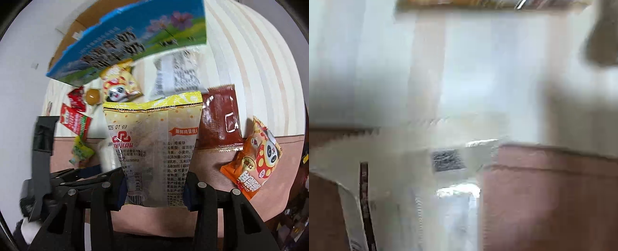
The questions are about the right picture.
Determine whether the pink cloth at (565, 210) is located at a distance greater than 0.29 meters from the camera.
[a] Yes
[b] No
[b]
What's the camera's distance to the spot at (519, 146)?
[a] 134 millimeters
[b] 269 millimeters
[a]
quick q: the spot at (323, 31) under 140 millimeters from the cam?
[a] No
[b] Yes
[b]
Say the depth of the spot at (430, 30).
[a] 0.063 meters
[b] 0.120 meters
[b]
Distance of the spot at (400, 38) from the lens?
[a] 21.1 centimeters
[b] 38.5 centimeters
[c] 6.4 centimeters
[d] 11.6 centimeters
[d]
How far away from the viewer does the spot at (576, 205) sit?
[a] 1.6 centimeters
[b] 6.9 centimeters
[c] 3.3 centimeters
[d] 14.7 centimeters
[d]
